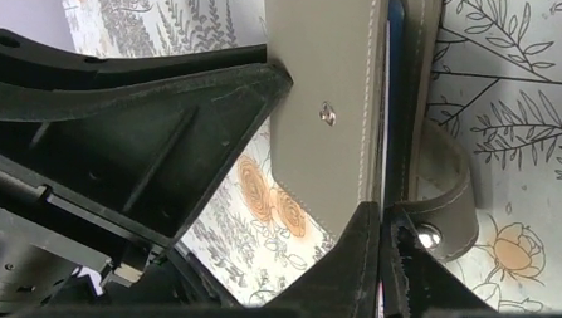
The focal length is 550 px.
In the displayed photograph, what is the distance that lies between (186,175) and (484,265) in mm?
118

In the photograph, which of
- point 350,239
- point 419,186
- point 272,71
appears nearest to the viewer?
point 350,239

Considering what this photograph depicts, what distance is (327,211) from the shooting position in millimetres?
205

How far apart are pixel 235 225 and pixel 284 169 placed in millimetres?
135

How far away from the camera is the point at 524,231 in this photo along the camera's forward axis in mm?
139

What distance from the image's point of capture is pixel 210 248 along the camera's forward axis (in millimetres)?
430

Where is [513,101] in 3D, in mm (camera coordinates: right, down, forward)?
(58, -15, 129)

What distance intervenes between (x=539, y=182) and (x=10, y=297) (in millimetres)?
221

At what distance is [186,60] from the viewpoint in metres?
0.228

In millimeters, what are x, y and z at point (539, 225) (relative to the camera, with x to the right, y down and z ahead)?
(67, 18, 133)

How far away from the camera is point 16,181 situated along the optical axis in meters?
0.215

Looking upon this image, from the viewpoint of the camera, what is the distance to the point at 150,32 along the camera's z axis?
1.292 feet

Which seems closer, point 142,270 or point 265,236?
point 142,270

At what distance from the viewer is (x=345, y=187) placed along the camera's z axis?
0.615 ft

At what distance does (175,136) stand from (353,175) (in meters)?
0.071

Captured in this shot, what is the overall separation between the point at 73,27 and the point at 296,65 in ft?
1.727

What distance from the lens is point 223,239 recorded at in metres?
0.396

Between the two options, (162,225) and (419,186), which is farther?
(162,225)

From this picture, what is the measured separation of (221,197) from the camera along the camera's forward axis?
1.202 ft

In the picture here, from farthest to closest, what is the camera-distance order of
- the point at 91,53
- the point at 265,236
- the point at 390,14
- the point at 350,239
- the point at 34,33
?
the point at 34,33 → the point at 91,53 → the point at 265,236 → the point at 390,14 → the point at 350,239

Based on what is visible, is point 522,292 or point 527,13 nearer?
point 527,13

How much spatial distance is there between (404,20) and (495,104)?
0.115 feet

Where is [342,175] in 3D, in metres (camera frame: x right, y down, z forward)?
(0.021, 0.006, 0.186)
